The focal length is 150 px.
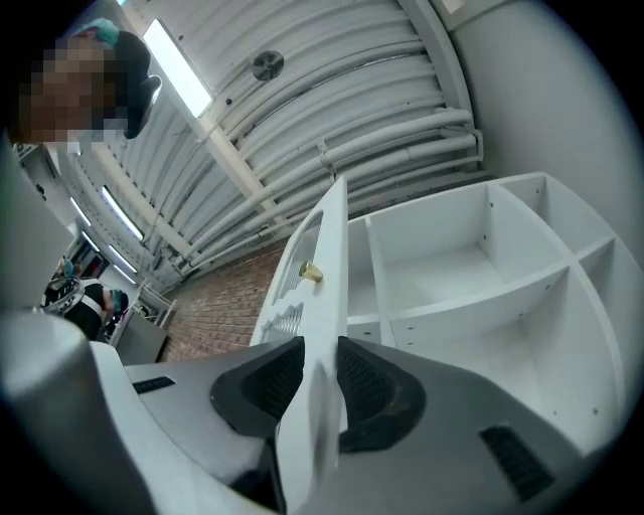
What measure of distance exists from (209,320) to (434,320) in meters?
1.499

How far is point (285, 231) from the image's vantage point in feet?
4.434

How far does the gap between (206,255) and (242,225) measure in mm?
802

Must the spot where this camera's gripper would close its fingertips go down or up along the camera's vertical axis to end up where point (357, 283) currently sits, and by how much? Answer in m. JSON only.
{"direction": "down", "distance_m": 0.035}

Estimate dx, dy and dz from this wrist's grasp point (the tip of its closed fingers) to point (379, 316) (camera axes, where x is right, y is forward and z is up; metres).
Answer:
(0.098, 0.119, -0.035)

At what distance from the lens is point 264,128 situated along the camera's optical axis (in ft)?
3.271

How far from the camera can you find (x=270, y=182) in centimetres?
137.5

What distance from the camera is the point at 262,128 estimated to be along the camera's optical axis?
997mm

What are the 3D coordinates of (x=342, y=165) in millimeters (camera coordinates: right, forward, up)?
(140, 963, 671)

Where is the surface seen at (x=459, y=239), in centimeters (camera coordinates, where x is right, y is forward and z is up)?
(48.8, 43.4, 7.5)

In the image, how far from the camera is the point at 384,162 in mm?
796

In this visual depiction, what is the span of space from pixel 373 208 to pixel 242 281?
1.229m

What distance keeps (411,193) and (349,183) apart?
1.518 ft

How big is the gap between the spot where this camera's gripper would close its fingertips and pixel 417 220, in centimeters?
47.1

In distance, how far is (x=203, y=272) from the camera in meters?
2.161

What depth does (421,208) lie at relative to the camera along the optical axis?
39.4cm

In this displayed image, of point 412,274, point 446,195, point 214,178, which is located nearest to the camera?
point 446,195

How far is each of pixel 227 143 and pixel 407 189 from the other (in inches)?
61.90

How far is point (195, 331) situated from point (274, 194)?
1.394 m

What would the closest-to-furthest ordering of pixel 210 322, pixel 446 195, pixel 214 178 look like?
pixel 446 195 → pixel 210 322 → pixel 214 178

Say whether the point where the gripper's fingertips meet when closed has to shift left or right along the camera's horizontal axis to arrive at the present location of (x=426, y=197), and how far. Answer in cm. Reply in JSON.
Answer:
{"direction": "right", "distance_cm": 30.8}

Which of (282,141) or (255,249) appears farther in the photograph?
(255,249)

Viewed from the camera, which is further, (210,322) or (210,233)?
(210,233)

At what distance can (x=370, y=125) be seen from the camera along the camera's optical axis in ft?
3.051

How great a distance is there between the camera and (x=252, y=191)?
124.3 cm

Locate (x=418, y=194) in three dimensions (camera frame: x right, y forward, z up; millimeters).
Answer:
(672, 921, 467)
